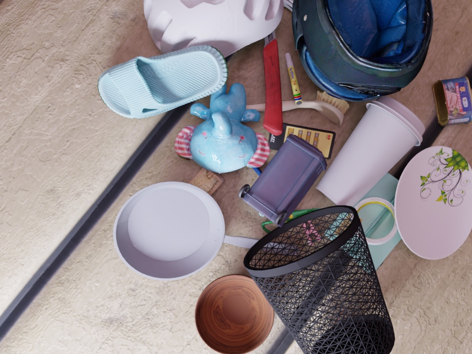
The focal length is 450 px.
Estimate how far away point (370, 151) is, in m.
0.829
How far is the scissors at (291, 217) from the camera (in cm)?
90.5
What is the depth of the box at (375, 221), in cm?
92.1
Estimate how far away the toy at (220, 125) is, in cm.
86.4
